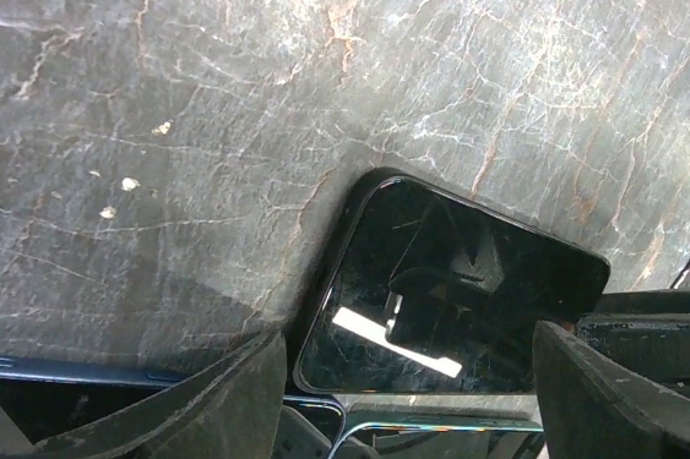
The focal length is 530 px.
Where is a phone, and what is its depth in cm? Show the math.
Location: (439, 284)
Endpoints: (412, 392), (489, 210)
Span in the image = √((489 - 412)² + (392 - 210)²) = 198 px
Actual span ≈ 7.1 cm
Depth = focal length × actual span / span in the image = 530 × 7.1 / 198 = 19.0 cm
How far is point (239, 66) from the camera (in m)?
0.112
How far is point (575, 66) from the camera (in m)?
0.178
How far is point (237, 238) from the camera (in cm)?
12.9
